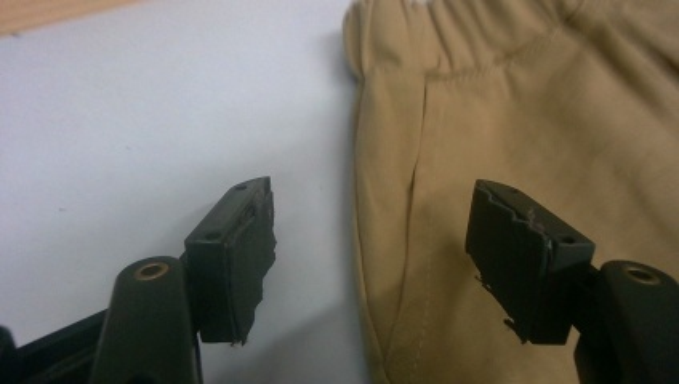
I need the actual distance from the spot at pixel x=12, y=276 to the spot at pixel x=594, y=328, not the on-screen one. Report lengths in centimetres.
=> Around 14.4 cm
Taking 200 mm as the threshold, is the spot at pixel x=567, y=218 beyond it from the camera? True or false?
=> False
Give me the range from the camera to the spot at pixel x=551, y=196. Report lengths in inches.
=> Around 3.9 in
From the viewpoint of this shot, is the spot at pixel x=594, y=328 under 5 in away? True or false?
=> True
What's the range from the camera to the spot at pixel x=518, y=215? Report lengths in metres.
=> Around 0.075 m
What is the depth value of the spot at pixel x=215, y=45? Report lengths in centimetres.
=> Around 14.3 cm
